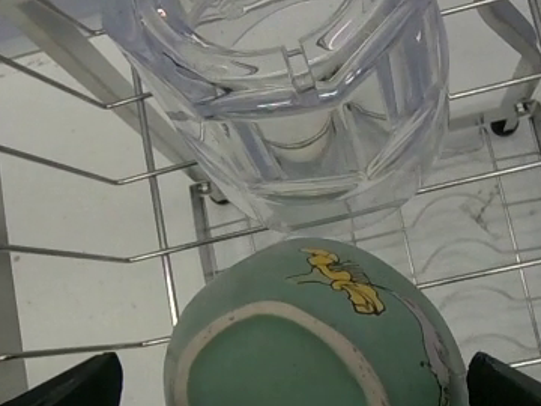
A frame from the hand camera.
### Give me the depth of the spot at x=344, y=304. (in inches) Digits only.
5.3

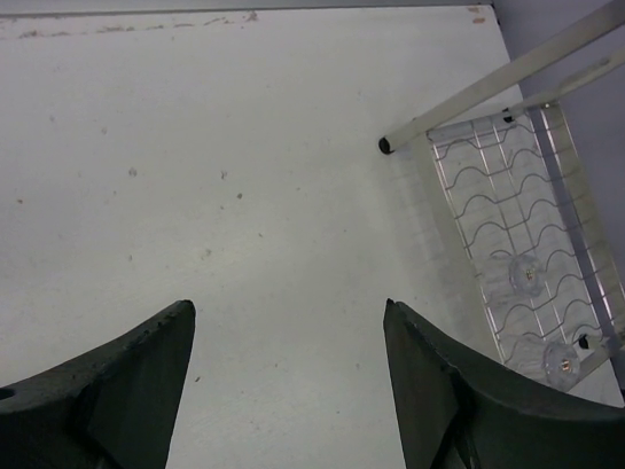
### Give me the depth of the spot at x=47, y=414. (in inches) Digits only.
2.5

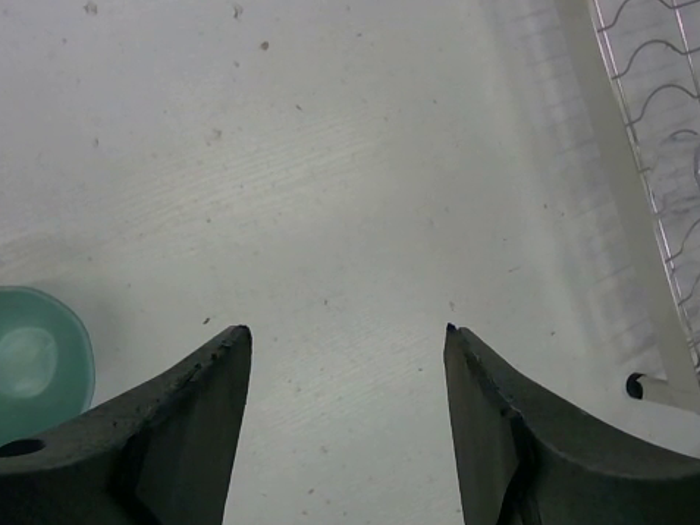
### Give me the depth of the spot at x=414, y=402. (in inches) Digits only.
17.0

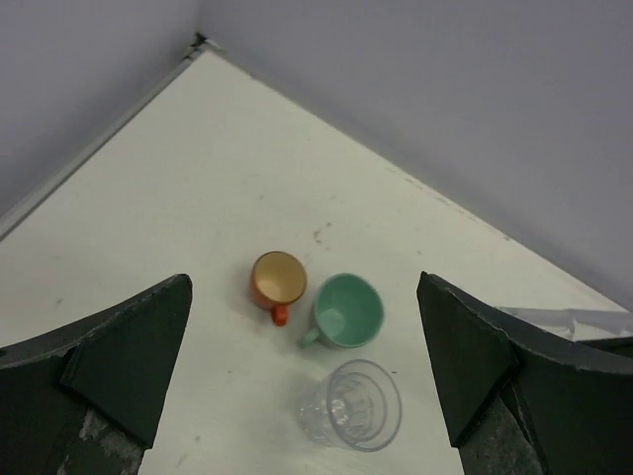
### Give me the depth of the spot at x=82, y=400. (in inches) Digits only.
3.3

